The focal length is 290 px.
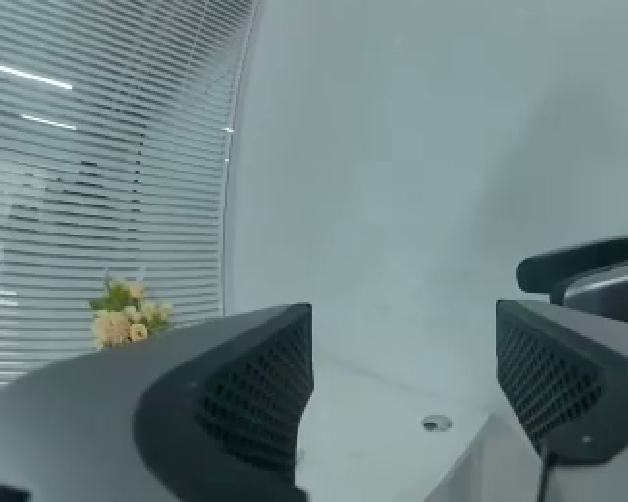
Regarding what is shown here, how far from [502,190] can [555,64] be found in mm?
311

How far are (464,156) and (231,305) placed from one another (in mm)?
752

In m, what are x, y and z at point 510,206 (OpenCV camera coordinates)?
(0.400, -0.074, 0.509)

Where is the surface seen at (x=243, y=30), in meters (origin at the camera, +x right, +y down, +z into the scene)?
(-0.283, -0.682, 0.812)

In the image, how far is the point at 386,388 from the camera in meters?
0.76

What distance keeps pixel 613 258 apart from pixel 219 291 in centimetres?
88.8

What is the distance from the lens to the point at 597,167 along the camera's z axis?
0.36 m

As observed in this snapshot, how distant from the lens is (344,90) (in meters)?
0.86

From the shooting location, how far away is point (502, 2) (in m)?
0.43

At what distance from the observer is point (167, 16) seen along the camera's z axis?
67.9cm

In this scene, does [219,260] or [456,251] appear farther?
[219,260]

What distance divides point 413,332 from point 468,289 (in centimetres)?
19.4

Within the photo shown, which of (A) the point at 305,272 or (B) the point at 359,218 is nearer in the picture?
(B) the point at 359,218

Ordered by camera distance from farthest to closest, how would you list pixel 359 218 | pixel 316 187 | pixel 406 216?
pixel 316 187, pixel 359 218, pixel 406 216

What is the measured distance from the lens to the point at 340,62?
87.1 cm

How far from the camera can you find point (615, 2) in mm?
233

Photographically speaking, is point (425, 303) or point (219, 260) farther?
point (219, 260)

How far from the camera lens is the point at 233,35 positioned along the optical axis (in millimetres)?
798

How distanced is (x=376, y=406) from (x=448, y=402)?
0.545ft

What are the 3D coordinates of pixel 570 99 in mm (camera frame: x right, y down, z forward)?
(498, -280, 371)

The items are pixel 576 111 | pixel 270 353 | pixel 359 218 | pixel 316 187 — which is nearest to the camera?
pixel 270 353

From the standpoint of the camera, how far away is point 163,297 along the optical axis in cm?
79.8
